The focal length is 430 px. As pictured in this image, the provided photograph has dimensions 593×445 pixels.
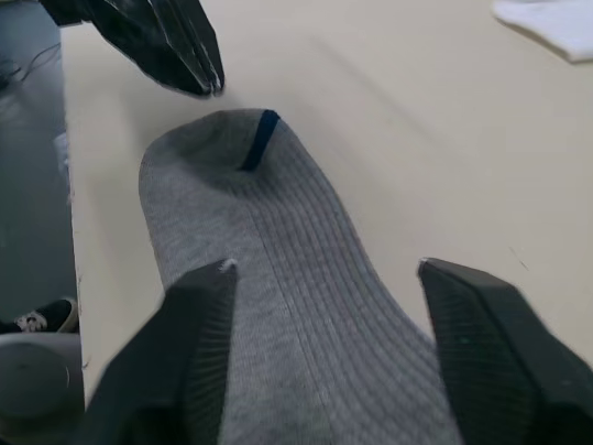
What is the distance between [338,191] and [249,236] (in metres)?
0.04

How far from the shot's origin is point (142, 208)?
20.3 cm

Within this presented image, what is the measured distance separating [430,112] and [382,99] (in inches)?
1.08

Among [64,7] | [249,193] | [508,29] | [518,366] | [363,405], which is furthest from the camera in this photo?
[508,29]

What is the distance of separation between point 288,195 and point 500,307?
13.6 cm

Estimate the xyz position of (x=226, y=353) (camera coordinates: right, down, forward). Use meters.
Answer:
(-0.014, 0.026, 0.085)

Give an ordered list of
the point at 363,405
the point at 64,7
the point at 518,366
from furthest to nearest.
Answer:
1. the point at 64,7
2. the point at 363,405
3. the point at 518,366

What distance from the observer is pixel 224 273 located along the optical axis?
0.313 ft

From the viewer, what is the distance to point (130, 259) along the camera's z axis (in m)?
0.19

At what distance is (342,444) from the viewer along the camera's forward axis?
0.399 feet

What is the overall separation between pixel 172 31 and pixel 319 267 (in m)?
0.09

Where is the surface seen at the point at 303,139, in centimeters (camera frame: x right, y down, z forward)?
(0.3, -4.2, 21.9)

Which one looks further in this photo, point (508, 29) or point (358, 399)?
point (508, 29)

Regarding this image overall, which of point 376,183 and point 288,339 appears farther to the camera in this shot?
point 376,183

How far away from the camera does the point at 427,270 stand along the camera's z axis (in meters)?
0.10

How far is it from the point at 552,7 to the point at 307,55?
0.17m

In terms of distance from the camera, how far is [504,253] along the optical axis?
16.8 cm

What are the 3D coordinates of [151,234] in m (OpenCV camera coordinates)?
(-0.065, 0.005, 0.191)

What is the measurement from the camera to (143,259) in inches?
7.30

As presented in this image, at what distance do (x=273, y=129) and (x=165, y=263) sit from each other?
0.274 ft

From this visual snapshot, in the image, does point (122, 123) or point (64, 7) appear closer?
point (64, 7)

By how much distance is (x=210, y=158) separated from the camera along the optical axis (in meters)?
0.22

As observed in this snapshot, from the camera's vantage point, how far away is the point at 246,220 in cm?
19.4
